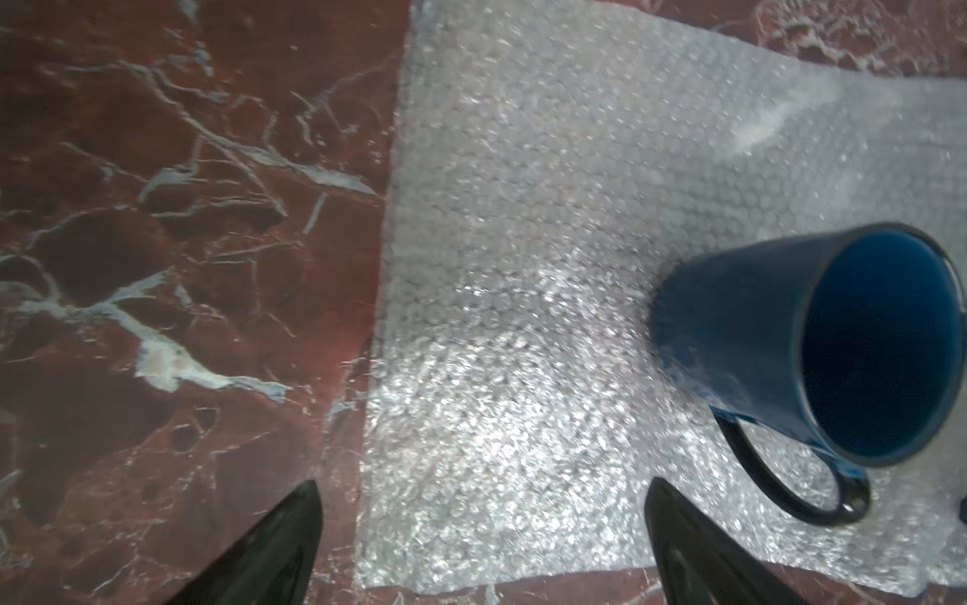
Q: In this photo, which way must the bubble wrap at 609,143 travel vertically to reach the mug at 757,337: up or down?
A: Down
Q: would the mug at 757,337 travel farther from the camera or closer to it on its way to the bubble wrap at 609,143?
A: Farther
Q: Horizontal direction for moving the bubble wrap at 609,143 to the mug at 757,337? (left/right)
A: Right
